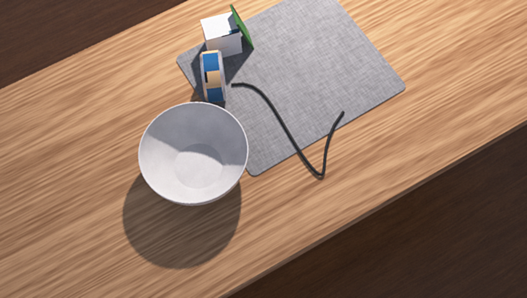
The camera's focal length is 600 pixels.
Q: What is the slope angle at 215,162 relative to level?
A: 0 deg
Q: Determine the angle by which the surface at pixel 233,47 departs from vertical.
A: 0 deg
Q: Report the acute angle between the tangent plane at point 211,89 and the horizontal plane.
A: 60 deg
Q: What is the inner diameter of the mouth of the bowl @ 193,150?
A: 16.7 centimeters
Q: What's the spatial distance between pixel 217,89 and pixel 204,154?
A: 10.9 centimeters
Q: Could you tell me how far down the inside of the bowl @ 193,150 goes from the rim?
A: 6.3 centimeters
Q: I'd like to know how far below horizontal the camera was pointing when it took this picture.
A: 67 deg
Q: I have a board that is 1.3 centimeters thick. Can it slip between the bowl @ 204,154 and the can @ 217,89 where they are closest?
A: yes
